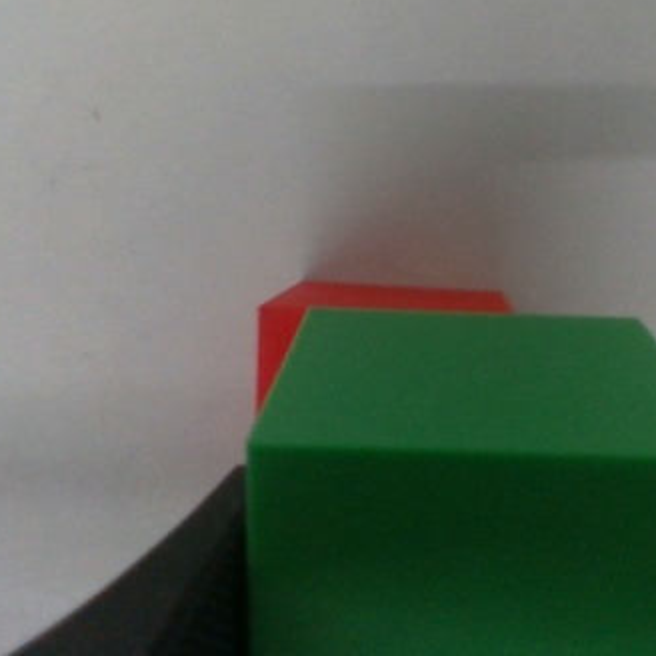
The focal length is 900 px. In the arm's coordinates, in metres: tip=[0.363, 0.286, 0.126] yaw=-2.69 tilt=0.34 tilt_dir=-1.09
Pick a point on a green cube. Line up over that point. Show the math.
Green cube: at (501, 467)
Going straight down, the gripper lands at: (466, 544)
Offset right in the image ≈ 0.003 m
Offset up in the image ≈ 0.015 m
Image right, in the arm's axes = (cos(yaw), sin(yaw)) = (cos(-2.69), sin(-2.69)) = (-0.900, -0.436)
Image up, in the arm's axes = (-sin(yaw), cos(yaw)) = (0.436, -0.900)
Move = offset right × image right + offset up × image up = 0.003 × (-0.900, -0.436) + 0.015 × (0.436, -0.900) = (0.004, -0.015) m
New position = tip + move = (0.363, 0.286) + (0.004, -0.015) = (0.367, 0.271) m
Length of the move = √(0.004² + (-0.015)²) = 0.016 m
Lined up to begin with (within 0.02 m)? 0.016 < 0.02, so yes
